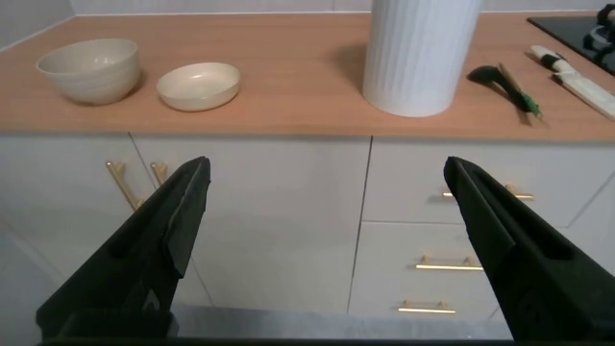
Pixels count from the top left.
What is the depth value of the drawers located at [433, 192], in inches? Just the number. 22.0
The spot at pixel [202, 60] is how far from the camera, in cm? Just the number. 59.9
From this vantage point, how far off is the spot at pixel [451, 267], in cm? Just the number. 72.2
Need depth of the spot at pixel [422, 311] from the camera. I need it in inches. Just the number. 34.9
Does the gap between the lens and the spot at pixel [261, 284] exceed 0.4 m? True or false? True.
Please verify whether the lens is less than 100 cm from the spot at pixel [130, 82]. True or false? True.
